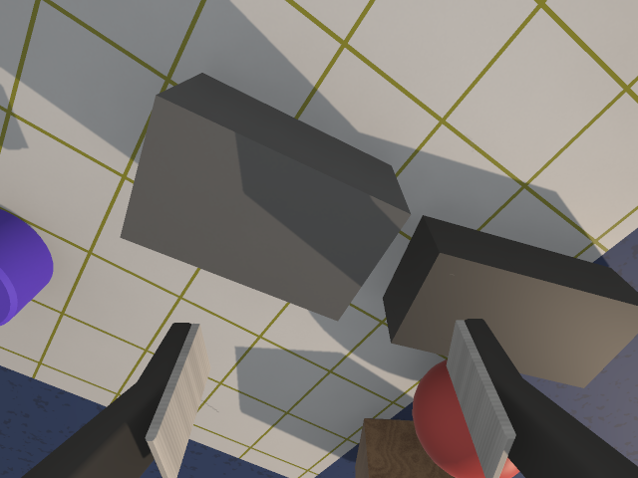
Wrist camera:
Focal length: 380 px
Tell me how far into the scene the block seen at <261, 197> sits, measured from the camera. Give it in cm. Round it. Leave out the unit.
Answer:
9
Please report the distance between the lens and the surface at <182, 198>. Give it in cm. Round it. Leave out the unit.
Answer:
9
how far the block seen at <261, 197> from the surface at <478, 105>
Give it in cm. Round it. Leave out the unit.
Answer:
7
Where along the depth axis is the surface at <207, 111>, counting from the camera? Give it in cm. Round it. Leave out the unit.
Answer:
8
